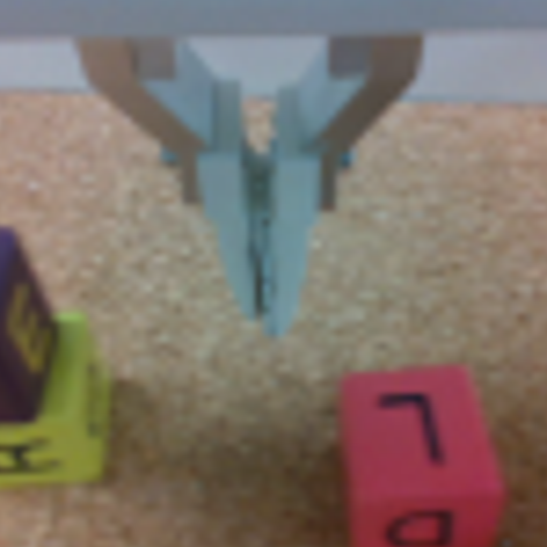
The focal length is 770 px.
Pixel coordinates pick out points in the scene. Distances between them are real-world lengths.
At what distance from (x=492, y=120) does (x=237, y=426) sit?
0.594 ft

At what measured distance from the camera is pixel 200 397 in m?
0.237

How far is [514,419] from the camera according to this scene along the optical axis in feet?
0.744

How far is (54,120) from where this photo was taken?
1.097ft

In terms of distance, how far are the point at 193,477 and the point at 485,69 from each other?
0.215 metres

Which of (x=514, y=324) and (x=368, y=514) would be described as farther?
(x=514, y=324)

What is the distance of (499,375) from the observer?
0.238m

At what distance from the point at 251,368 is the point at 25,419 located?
0.074m

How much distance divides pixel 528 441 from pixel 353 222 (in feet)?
0.339

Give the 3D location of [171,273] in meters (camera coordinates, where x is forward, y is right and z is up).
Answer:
(0.273, -0.036, 0.000)

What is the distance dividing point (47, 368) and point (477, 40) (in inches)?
8.76

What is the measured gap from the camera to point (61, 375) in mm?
206

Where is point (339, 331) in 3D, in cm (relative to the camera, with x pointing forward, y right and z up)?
(25.2, 2.2, -1.9)

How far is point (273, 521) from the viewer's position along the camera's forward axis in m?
0.209

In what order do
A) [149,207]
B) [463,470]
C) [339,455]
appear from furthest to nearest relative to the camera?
1. [149,207]
2. [339,455]
3. [463,470]

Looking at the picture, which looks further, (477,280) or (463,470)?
(477,280)

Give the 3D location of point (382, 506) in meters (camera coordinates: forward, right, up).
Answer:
(0.179, 0.026, -0.055)

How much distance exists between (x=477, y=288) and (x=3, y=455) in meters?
0.158

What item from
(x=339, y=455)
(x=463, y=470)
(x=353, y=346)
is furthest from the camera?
(x=353, y=346)

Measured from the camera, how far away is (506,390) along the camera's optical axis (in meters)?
0.234

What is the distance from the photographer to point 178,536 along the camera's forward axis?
20.7 cm

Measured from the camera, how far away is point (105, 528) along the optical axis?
210mm

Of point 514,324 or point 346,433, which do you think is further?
point 514,324
